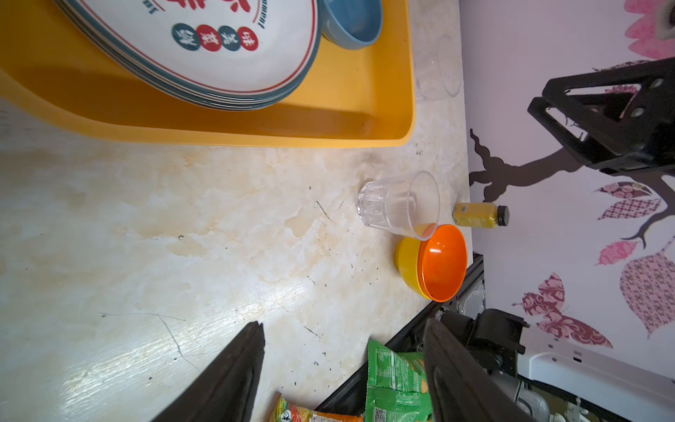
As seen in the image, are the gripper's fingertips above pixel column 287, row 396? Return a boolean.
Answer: True
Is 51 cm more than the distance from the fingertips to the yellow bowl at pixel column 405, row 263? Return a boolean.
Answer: True
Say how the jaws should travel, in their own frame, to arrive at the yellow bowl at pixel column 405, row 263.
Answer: 10.5 cm right, 15.8 cm down and 22.5 cm forward
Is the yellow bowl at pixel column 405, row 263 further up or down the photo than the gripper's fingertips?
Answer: Up
